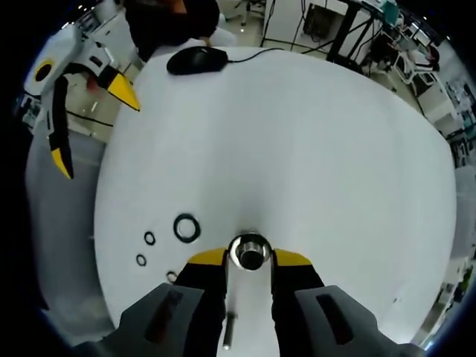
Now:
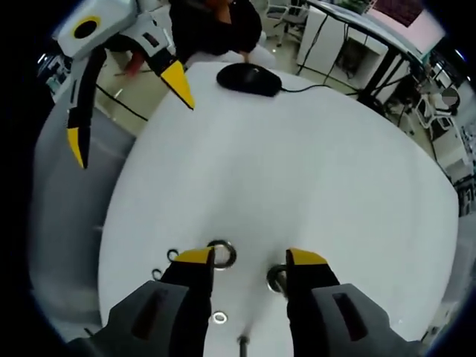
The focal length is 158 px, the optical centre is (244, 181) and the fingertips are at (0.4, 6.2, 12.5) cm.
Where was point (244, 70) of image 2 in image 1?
[191, 53]
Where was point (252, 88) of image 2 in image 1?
[200, 68]
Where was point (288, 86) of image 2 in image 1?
[236, 57]
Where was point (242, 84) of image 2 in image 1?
[191, 67]
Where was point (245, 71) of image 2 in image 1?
[192, 54]
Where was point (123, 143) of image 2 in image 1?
[96, 152]
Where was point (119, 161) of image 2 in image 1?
[95, 168]
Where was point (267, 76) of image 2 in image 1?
[213, 53]
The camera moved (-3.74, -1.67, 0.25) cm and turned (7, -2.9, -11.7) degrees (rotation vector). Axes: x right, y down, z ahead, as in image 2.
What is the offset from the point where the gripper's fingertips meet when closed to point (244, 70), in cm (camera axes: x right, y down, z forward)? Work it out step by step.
Match in image 1: (191, 53)
Lens distortion: too large to triangulate
Depth ≈ 20.8 cm
Right of the camera ≈ 0.0 cm
Down from the camera ≈ -17.9 cm
Offset = (right, down, depth) − fingertips = (0.0, -17.9, 20.8) − (0.4, 6.2, 12.5) = (-0.4, -24.1, 8.3) cm
If I closed now, would that point be between the fingertips? no
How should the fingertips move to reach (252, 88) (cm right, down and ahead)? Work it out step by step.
Match in image 1: (200, 68)
Lens distortion: too large to triangulate
Depth ≈ 21.9 cm
Right of the camera ≈ 1.3 cm
Down from the camera ≈ -14.8 cm
Offset = (right, down, depth) − fingertips = (1.3, -14.8, 21.9) − (0.4, 6.2, 12.5) = (0.9, -21.0, 9.4) cm
If I closed now, would that point be between the fingertips? no
